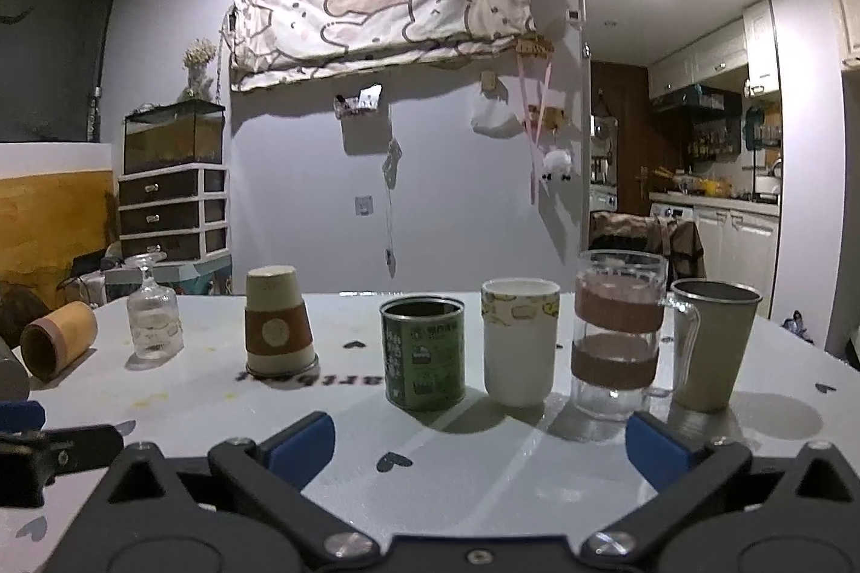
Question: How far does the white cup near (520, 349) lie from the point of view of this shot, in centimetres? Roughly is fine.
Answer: 35 centimetres

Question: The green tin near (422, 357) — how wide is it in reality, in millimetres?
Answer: 66 millimetres

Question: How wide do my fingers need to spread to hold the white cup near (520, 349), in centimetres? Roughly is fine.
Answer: 6 centimetres

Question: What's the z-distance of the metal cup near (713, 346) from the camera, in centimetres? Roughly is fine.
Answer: 32 centimetres

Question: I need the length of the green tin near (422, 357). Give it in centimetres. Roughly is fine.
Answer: 11 centimetres

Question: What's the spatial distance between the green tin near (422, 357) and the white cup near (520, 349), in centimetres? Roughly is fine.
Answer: 8 centimetres

